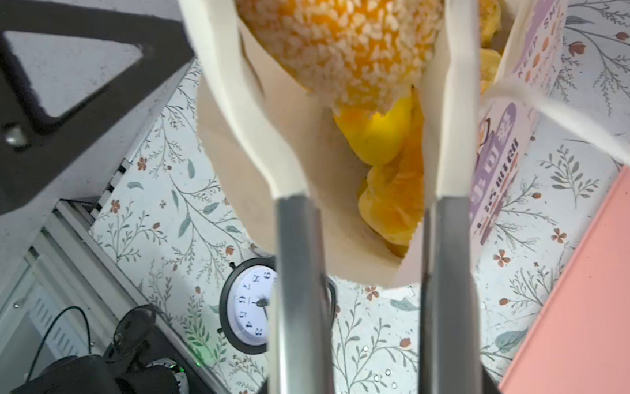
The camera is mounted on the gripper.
depth of the spot at pixel (x=240, y=233)
1: 133.7 centimeters
2: 48.6 centimeters
3: 80.6 centimeters
4: 29.3 centimeters
2
i need the depth for the spot at pixel (x=460, y=393)
1: 12.4 centimeters
2: 6.6 centimeters
2
Depth estimate for the spot at pixel (x=599, y=283), please.
1: 20.1 centimeters
2: 30.6 centimeters
3: 13.2 centimeters
4: 46.6 centimeters
2
Tell which is farther away: the spot at pixel (x=234, y=37) or the spot at pixel (x=593, y=275).
1: the spot at pixel (x=234, y=37)
2: the spot at pixel (x=593, y=275)
2
